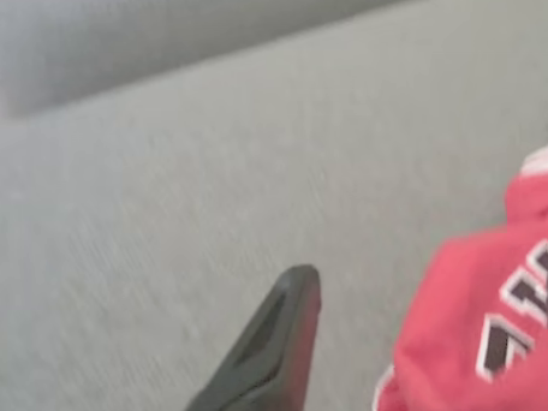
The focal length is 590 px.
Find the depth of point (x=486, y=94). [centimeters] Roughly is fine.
~33 centimeters
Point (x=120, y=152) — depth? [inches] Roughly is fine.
~13 inches
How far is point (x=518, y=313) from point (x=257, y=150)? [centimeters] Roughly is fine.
~18 centimeters
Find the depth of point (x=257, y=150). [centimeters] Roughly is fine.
~32 centimeters
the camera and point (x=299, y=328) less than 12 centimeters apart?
Yes
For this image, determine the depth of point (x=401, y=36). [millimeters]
~389 millimeters
